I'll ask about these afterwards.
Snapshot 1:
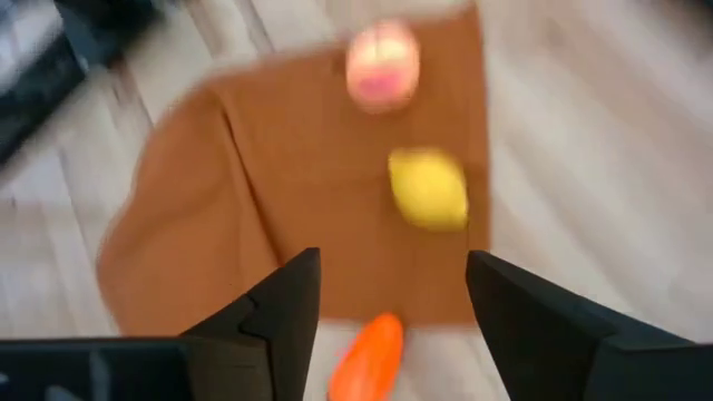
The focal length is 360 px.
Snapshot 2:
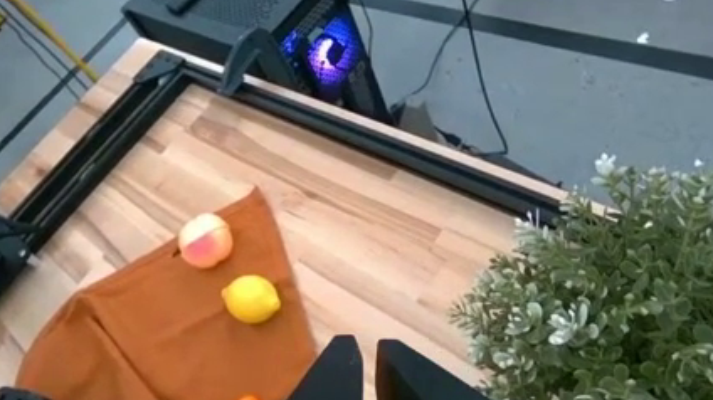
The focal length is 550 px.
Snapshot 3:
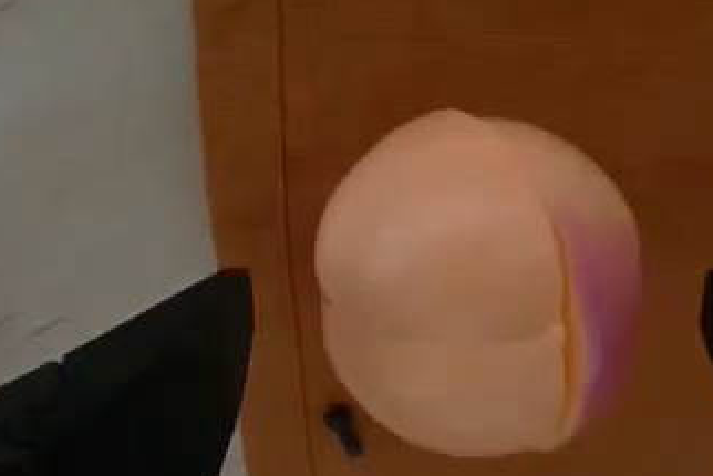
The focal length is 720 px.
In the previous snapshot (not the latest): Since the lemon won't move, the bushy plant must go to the left in the image to meet it.
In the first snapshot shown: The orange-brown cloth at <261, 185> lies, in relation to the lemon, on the left side of it in the image.
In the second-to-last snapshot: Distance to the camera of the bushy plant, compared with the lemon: closer.
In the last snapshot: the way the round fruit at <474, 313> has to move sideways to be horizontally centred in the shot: left.
